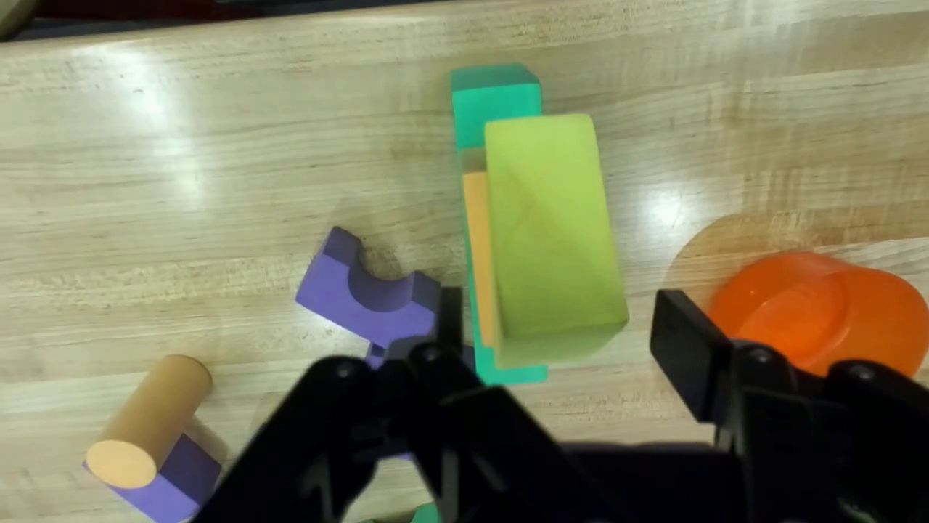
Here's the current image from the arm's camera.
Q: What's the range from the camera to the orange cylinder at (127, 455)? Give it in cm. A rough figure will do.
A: Roughly 30 centimetres.
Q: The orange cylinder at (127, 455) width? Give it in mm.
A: Approximately 37 millimetres.
